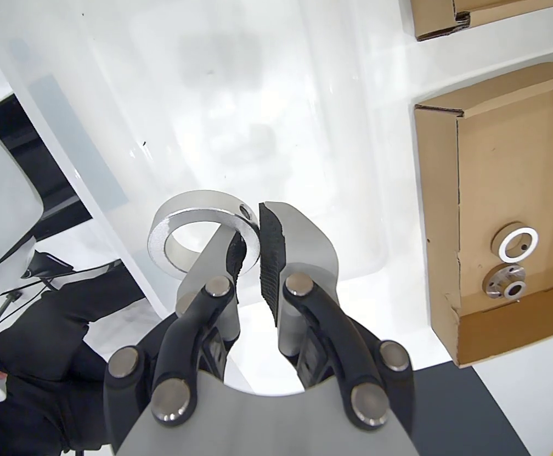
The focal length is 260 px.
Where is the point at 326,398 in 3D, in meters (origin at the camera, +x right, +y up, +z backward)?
(0.011, -0.039, -0.060)

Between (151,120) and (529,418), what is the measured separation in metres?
3.48

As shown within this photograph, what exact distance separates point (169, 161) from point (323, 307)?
231 millimetres

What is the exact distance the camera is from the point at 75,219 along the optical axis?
0.66 metres

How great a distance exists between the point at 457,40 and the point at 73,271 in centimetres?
94.8

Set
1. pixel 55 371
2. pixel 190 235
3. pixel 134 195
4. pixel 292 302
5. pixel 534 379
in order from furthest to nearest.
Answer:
pixel 534 379, pixel 55 371, pixel 190 235, pixel 134 195, pixel 292 302

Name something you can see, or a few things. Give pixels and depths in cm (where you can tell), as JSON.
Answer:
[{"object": "silver metal ring", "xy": [200, 237]}, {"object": "flanged hub", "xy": [507, 283], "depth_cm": 32.3}]

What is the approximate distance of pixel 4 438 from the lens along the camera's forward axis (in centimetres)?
62.5

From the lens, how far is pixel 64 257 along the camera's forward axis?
698 millimetres

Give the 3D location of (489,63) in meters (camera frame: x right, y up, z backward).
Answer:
(0.195, 0.150, -0.222)

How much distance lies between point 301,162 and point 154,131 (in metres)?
0.14

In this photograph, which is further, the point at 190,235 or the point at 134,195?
the point at 190,235

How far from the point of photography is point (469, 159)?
0.861 feet

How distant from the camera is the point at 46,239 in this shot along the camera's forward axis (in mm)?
659

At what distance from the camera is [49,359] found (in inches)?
28.25

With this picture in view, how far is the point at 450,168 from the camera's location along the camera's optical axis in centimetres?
21.1

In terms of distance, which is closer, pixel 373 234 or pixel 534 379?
pixel 373 234

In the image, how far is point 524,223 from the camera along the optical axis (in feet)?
0.99
